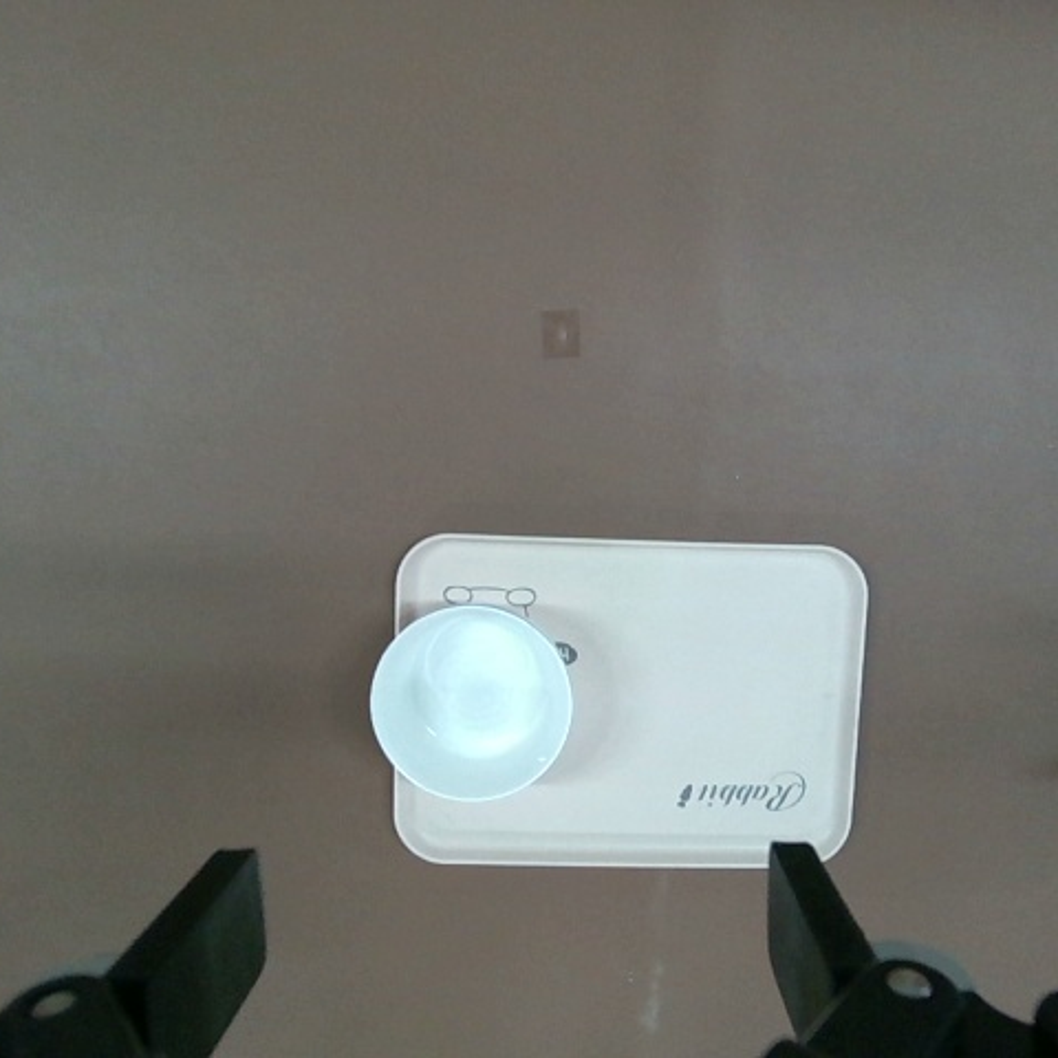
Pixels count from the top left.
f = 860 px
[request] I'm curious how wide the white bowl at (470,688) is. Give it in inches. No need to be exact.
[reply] About 5 inches, judging by the image.
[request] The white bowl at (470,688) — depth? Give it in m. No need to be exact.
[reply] About 0.55 metres.
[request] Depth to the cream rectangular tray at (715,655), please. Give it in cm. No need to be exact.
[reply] 56 centimetres from the camera.
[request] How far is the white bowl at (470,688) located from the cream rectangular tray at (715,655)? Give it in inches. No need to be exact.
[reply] My estimate is 6 inches.
